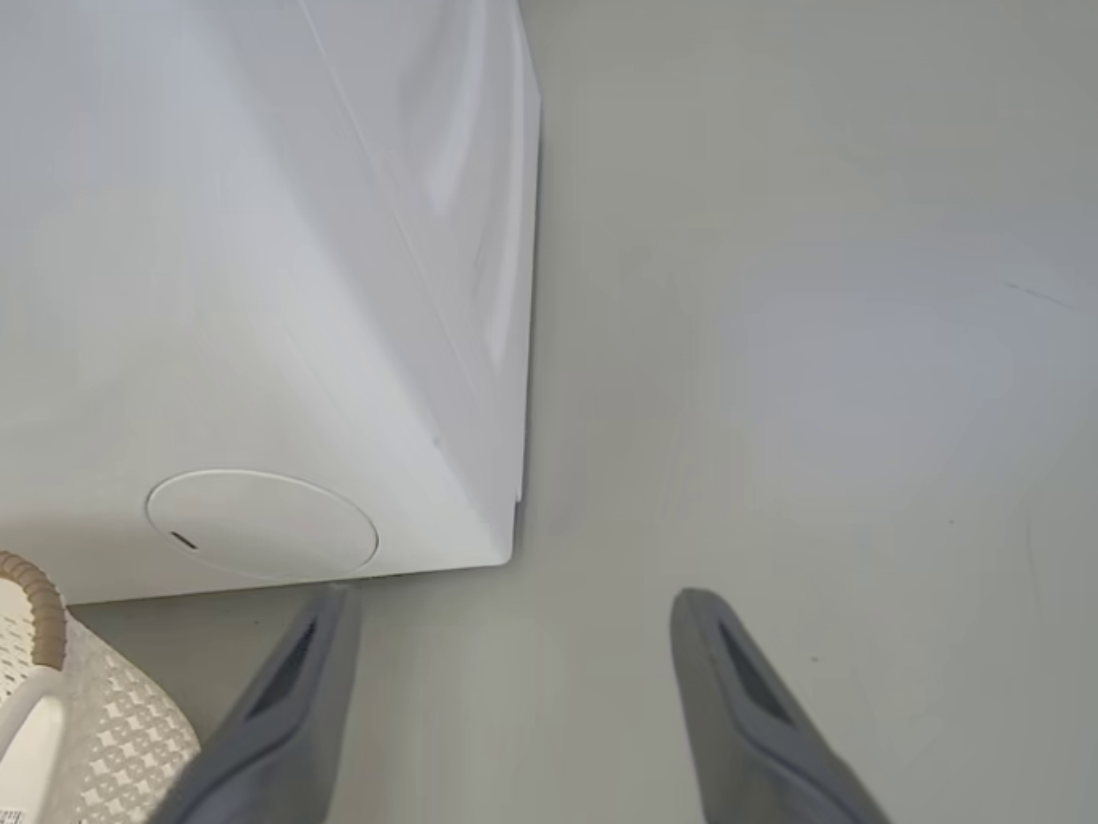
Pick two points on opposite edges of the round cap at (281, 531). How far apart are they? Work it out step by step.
True size ≈ 10.8 cm
Opposite edges: (150, 493), (370, 557)
Size in pixels = √((370 - 150)² + (557 - 493)²) = 229 px
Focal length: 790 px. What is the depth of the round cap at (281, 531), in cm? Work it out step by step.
Depth = focal length · true size / size in pixels = 790 · 10.8 / 229 = 37.3 cm
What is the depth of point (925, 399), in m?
0.400
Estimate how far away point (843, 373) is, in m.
0.423
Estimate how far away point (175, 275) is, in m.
0.245
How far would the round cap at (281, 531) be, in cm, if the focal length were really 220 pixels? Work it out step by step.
Depth = focal length · true size / size in pixels = 220 · 10.8 / 229 = 10.4 cm
